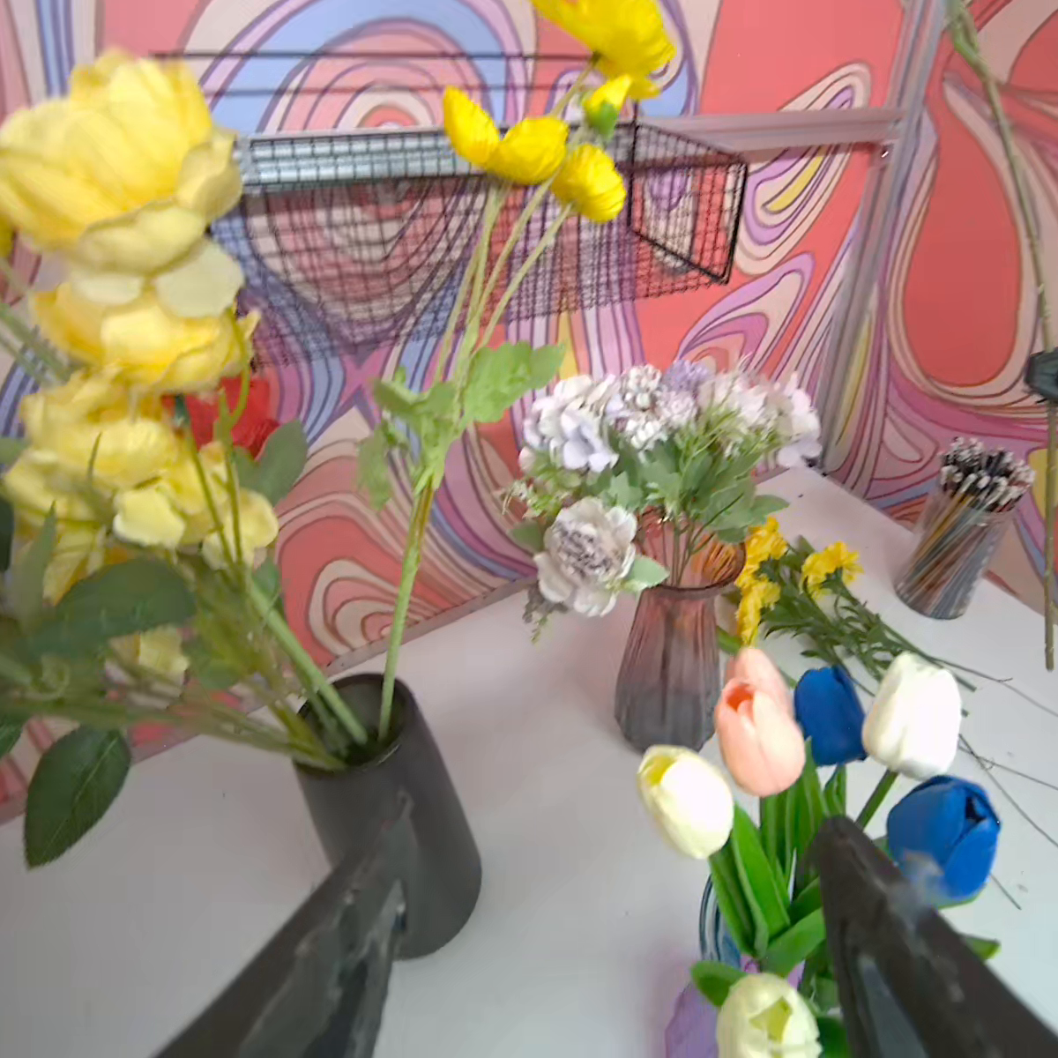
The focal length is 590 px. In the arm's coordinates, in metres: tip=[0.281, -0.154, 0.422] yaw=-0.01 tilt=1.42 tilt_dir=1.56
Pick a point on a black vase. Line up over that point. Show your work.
Black vase: at (351, 799)
Spot straight below the gripper: below the image
Offset right in the image ≈ -0.136 m
Offset up in the image ≈ 0.134 m
Image right, in the arm's axes = (cos(yaw), sin(yaw)) = (cos(-0.01), sin(-0.01)) = (1.000, -0.010)
Image up, in the arm's axes = (-sin(yaw), cos(yaw)) = (0.010, 1.000)
Move = offset right × image right + offset up × image up = -0.136 × (1.000, -0.010) + 0.134 × (0.010, 1.000) = (-0.135, 0.135) m
Goal = tip + move = (0.281, -0.154) + (-0.135, 0.135) = (0.146, -0.019) m
Distance to move = √((-0.135)² + 0.135²) = 0.191 m
Lined up before the move (within 0.02 m)? 0.191 ≥ 0.02, so no
